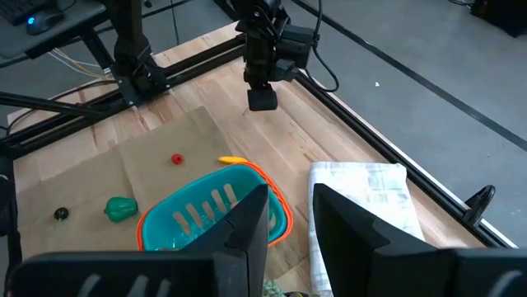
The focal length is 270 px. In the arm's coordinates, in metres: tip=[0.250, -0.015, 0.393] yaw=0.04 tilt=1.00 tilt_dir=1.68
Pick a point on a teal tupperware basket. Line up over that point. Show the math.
Teal tupperware basket: pixel (179, 219)
Spot straight below the gripper: below the picture
Error right in the picture ≈ -0.215 m
Error up in the picture ≈ 0.142 m
Picture right, in the arm's axes = (cos(yaw), sin(yaw)) = (cos(0.04), sin(0.04)) = (0.999, 0.040)
Picture up, in the arm's axes = (-sin(yaw), cos(yaw)) = (-0.040, 0.999)
Move = error right × picture right + error up × picture up = -0.215 × (0.999, 0.040) + 0.142 × (-0.040, 0.999) = (-0.220, 0.133) m
Target = tip + move = (0.250, -0.015) + (-0.220, 0.133) = (0.030, 0.118) m
Length of the move = √((-0.220)² + 0.133²) = 0.257 m
Lined up already (within 0.02 m)? 0.257 ≥ 0.02, so no
